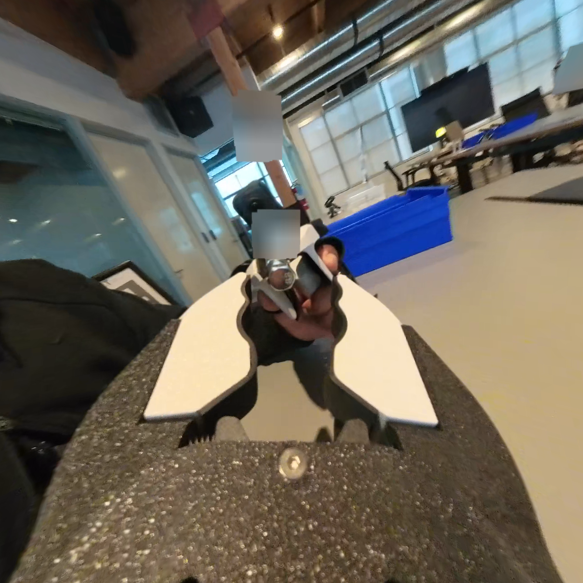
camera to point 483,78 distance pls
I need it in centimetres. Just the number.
428.0
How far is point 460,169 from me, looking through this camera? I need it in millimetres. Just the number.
3250
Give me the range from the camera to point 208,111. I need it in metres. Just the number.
4.028
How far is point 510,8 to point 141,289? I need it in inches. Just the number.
288.6
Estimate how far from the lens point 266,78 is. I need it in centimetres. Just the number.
394.2
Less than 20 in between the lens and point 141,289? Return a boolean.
False
